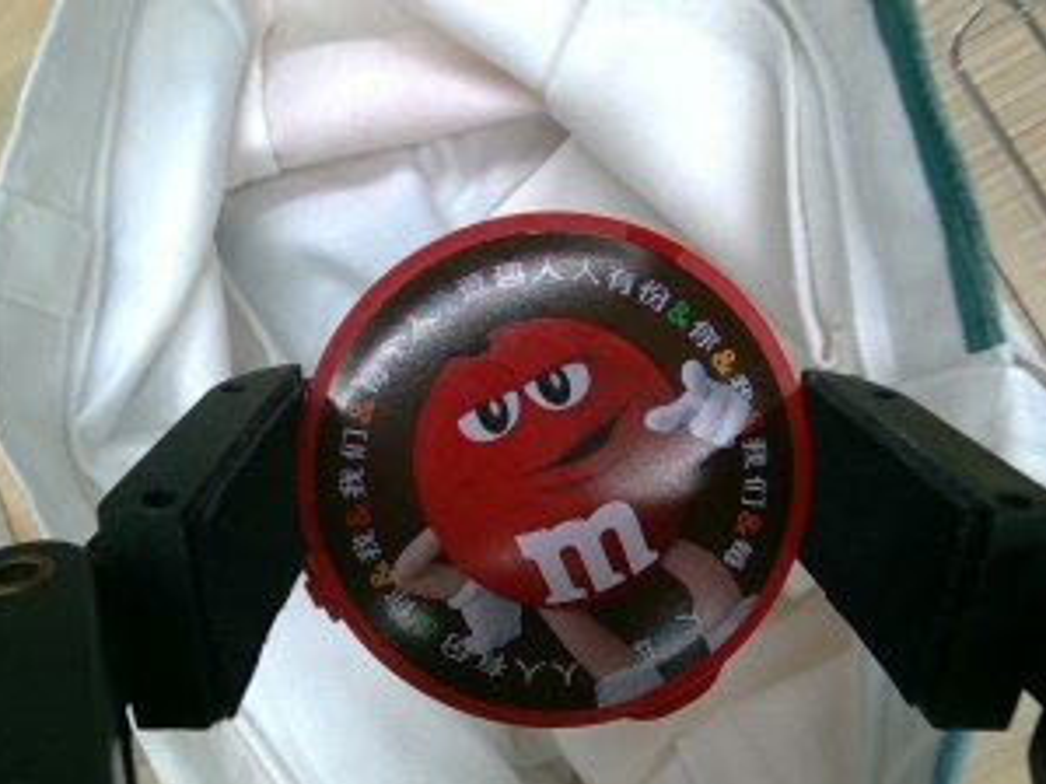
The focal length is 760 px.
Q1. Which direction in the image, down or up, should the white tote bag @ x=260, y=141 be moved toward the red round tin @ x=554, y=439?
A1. down

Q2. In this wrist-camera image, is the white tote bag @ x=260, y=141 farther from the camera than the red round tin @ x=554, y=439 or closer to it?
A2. farther

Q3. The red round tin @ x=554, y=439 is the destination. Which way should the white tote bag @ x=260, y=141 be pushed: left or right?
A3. right

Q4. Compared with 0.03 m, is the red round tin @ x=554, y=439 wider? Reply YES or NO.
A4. YES

